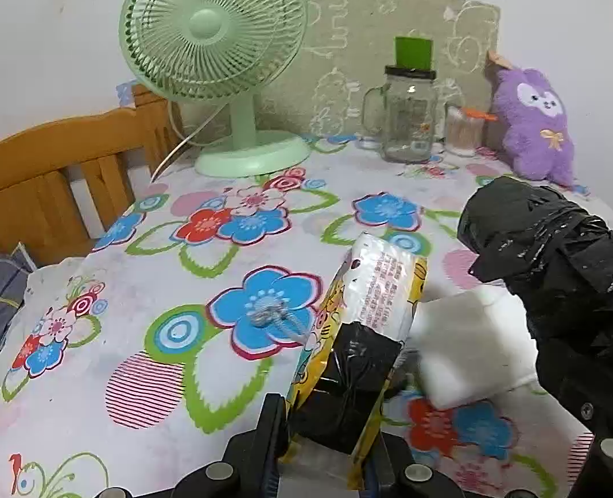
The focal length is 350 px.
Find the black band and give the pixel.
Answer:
[363,338]

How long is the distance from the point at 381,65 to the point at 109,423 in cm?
61.2

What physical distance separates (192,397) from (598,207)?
0.587m

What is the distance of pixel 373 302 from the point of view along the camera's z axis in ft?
0.320

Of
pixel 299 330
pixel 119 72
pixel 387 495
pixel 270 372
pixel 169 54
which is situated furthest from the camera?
pixel 119 72

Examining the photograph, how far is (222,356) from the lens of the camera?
0.216 metres

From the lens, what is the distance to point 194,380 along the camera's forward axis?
20.1 cm

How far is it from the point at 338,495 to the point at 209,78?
1.338 ft

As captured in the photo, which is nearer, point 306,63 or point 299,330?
point 299,330

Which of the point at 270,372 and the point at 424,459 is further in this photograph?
the point at 270,372

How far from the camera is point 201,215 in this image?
381 mm

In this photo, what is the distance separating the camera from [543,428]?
0.153 m

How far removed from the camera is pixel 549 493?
12.0 cm

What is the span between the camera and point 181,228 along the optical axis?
1.183ft

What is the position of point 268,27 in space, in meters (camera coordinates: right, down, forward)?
(-0.042, -0.249, 0.335)

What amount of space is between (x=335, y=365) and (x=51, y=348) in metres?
0.261

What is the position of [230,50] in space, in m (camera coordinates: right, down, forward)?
(-0.083, -0.225, 0.344)

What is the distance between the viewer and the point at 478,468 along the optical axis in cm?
14.1
